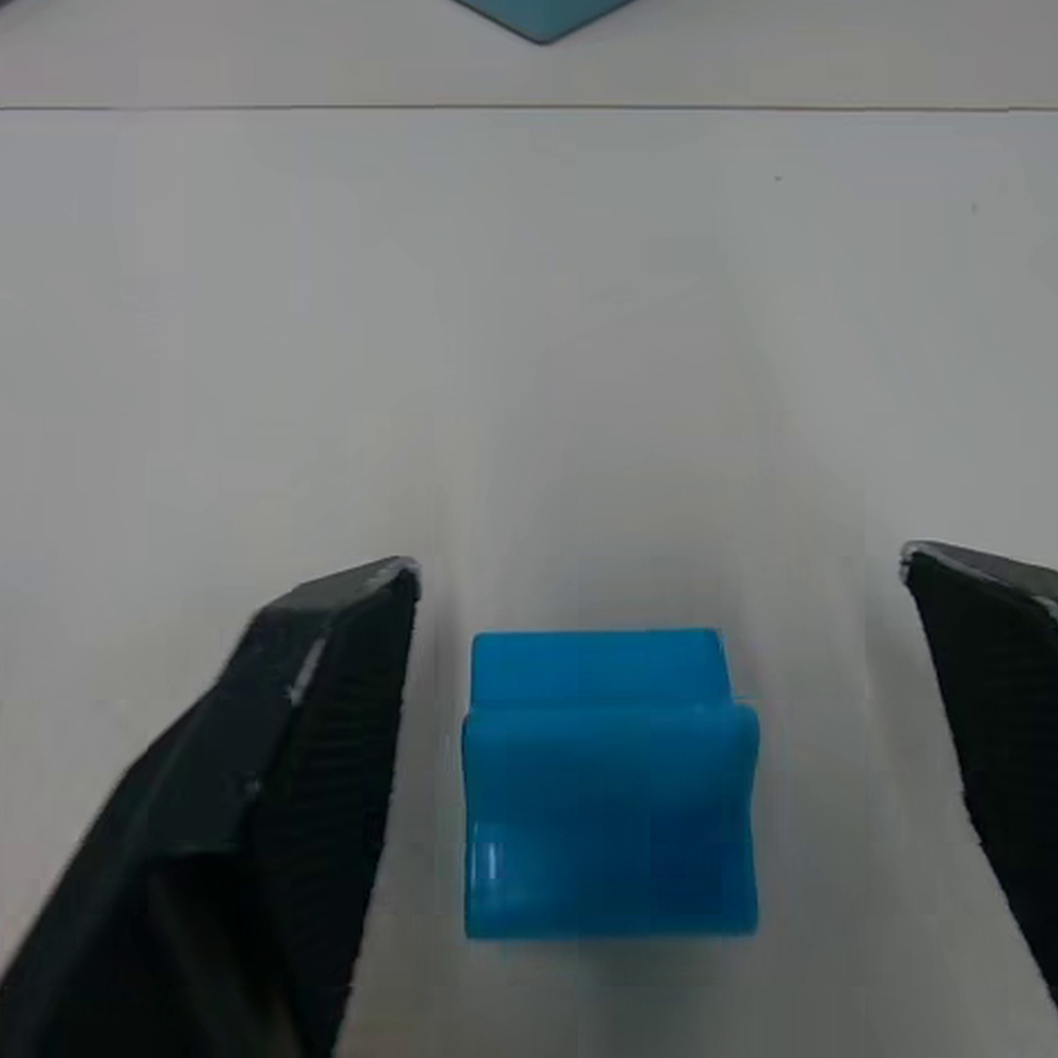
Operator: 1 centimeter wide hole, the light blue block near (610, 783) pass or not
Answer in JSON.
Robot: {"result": false}
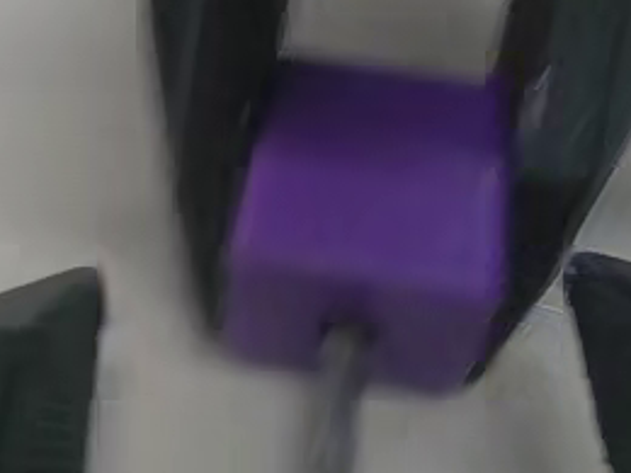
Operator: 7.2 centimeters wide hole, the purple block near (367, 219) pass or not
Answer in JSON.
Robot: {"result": true}
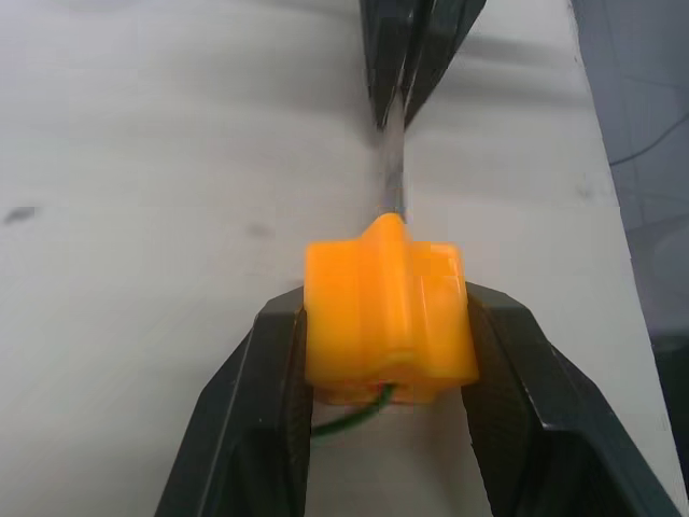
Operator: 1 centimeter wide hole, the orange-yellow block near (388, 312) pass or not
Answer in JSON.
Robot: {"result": false}
